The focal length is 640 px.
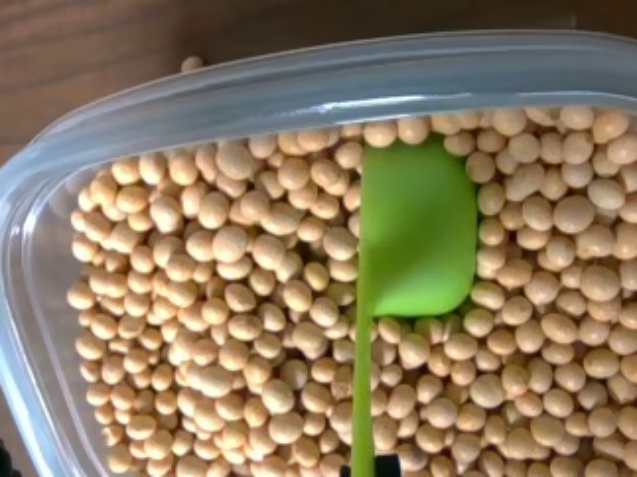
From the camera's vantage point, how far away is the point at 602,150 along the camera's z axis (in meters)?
0.122

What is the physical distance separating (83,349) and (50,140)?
5.8 cm

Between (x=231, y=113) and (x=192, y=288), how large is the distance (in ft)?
0.162

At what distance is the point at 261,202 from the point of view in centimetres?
13.8

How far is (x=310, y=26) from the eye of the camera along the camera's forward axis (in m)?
0.172

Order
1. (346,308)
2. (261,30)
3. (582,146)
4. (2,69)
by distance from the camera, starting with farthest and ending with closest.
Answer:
(2,69)
(261,30)
(346,308)
(582,146)

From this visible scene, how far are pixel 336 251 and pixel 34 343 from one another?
0.073 m

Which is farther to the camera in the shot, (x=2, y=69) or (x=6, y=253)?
(x=2, y=69)

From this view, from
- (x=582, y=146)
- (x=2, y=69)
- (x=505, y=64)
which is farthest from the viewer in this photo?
(x=2, y=69)

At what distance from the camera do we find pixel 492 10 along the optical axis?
16.0cm

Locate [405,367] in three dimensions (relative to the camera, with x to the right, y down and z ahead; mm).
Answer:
(20, 29, 145)

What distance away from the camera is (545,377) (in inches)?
5.46

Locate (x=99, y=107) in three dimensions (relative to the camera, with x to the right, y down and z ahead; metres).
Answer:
(-0.041, -0.025, 0.119)

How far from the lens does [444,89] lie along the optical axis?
0.334 ft

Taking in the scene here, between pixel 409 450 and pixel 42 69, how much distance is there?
155mm

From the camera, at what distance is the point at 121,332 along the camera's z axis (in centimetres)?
15.3

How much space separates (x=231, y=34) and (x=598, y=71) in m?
0.111

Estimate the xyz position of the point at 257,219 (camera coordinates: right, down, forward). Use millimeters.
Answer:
(-13, -4, 139)

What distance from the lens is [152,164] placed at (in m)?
0.138

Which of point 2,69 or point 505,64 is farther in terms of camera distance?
point 2,69

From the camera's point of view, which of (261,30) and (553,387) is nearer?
(553,387)

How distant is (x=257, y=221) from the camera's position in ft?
0.460
